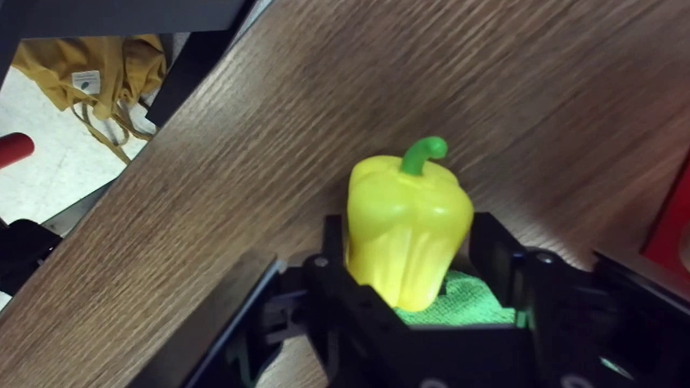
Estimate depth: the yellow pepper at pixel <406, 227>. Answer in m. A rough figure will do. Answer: That's 0.15m.
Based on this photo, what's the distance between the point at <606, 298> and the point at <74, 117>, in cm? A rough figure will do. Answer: Straight line: 101cm.
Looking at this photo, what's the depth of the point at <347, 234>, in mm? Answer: Its depth is about 173mm.
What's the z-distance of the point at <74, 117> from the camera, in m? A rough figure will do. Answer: It's 0.85m away.
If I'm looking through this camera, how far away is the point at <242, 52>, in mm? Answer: It's 154mm away.
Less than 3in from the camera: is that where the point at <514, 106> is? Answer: no
